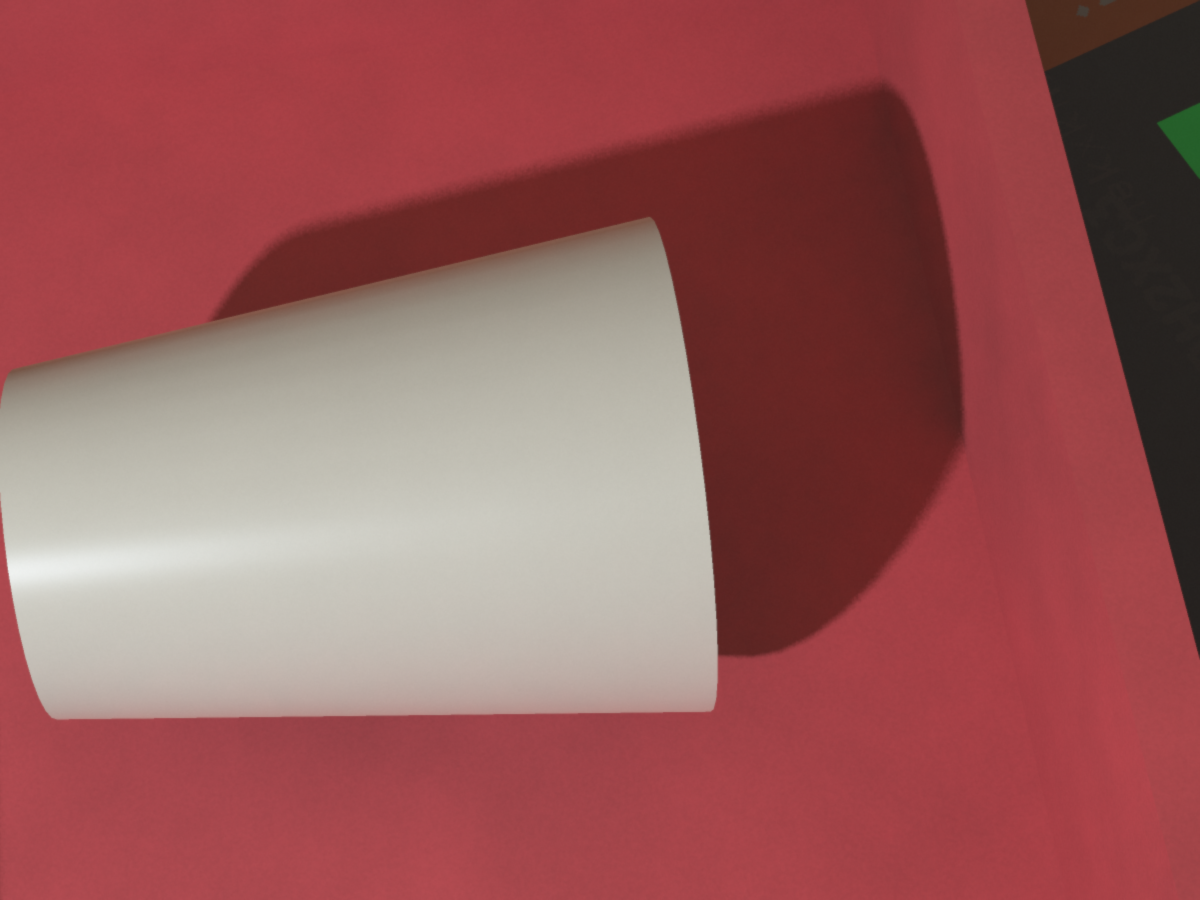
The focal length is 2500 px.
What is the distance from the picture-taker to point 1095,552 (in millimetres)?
392

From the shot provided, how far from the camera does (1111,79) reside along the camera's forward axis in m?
0.525

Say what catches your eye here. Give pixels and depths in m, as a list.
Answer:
- cup (375, 502): 0.393 m

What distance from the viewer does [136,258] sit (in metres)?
0.502

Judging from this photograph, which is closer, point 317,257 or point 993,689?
point 993,689

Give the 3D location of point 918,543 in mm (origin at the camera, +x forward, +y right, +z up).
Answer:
(472, 60, -18)

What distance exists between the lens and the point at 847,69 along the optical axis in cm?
52.2

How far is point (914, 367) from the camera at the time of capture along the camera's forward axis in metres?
0.490

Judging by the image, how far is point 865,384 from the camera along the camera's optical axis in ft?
1.601

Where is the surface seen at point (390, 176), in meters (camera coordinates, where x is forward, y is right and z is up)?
(0.511, -0.043, 0.056)

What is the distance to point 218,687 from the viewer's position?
16.05 inches

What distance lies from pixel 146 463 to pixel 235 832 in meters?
0.084

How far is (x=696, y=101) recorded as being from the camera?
1.703 ft

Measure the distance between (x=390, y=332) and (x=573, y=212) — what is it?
0.111 m

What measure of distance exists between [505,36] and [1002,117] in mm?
135

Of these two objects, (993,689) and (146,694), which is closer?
(146,694)

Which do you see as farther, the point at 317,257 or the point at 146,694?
the point at 317,257

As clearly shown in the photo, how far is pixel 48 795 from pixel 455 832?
0.243 ft
